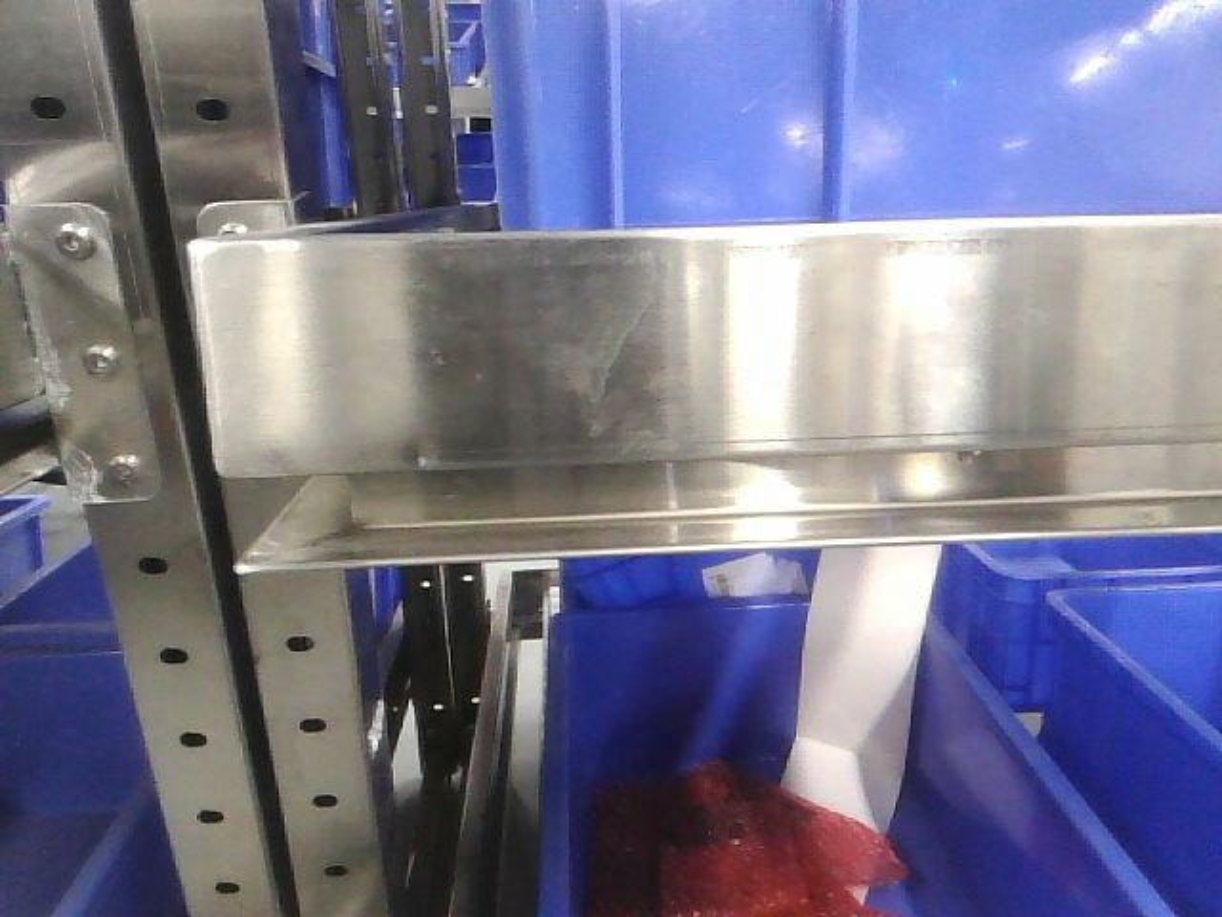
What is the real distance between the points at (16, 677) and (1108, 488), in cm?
92.6
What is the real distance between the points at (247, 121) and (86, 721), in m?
0.723
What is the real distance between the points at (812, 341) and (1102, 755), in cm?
77.6
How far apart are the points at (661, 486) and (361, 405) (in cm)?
10.3
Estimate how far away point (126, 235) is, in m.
0.374
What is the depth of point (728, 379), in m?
0.279
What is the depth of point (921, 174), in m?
0.283
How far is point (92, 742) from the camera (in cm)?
88.9
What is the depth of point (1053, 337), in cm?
28.1
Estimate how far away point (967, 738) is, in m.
0.767
